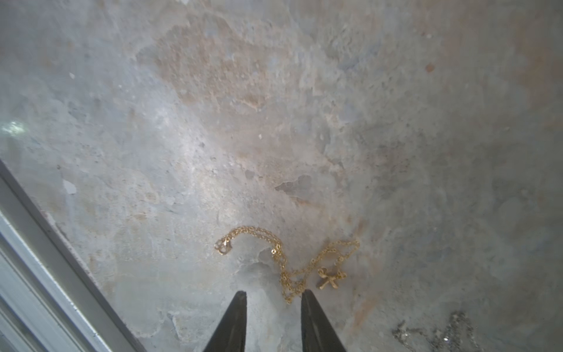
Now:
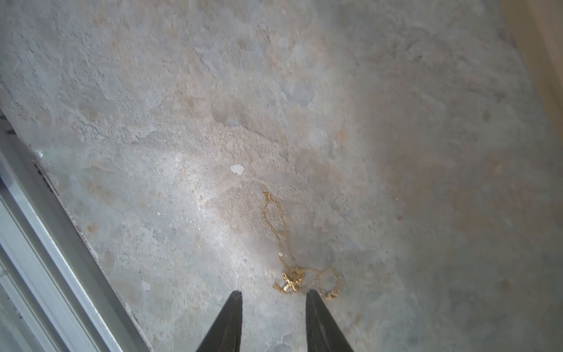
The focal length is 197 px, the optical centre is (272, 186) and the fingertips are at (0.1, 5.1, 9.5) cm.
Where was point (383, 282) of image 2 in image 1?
[400, 172]
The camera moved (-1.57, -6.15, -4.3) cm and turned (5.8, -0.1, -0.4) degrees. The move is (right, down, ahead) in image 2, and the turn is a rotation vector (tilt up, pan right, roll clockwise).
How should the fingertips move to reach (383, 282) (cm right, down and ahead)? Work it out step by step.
Match in image 1: (400, 172)
Lens distortion: small, but non-square pixels can throw off triangulation
Depth by eye ~ 14.4 cm
Right of the camera ~ 8.1 cm
Down from the camera ~ 6.5 cm
From the fingertips = (right, down, depth) - fingertips = (8.1, 6.5, 14.4) - (0.1, 5.1, 9.5) = (8.0, 1.4, 4.9) cm
If I closed now, would that point be between the fingertips? no
